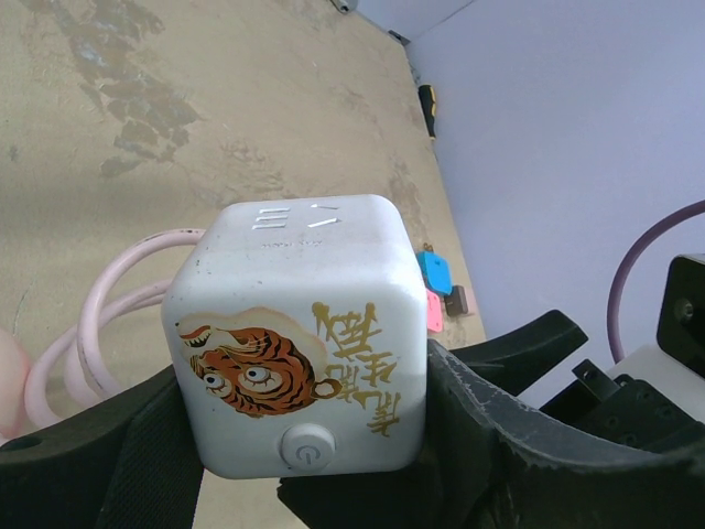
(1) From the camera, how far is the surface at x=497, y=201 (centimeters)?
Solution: About 79.9 centimeters.
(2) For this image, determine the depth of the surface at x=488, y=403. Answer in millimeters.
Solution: I'd say 97 millimeters.
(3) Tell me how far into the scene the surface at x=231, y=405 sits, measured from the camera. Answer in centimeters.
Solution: It's roughly 10.3 centimeters from the lens.
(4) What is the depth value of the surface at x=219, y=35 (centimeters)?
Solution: About 46.5 centimeters from the camera.
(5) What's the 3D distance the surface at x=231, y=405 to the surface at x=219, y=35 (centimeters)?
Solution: Looks like 45.6 centimeters.
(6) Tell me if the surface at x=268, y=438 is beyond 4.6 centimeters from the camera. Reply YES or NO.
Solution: YES
